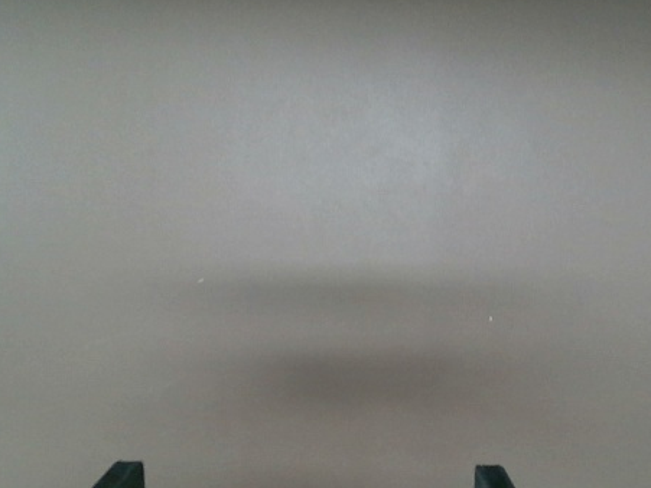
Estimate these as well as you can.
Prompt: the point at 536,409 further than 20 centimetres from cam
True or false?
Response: True

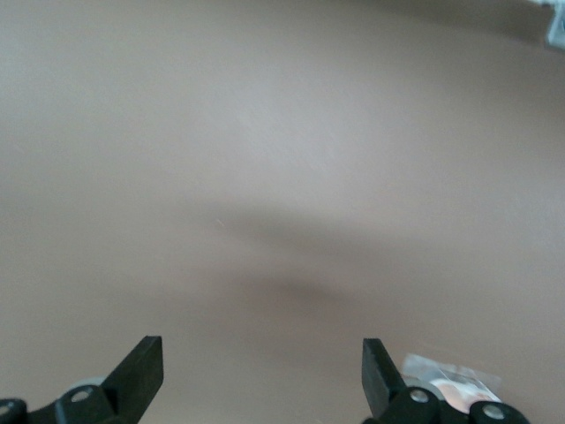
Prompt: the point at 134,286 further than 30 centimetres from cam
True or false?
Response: True

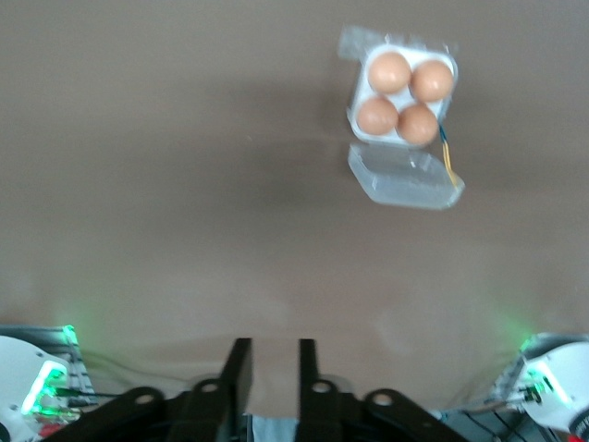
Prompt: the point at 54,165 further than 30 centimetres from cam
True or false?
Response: True

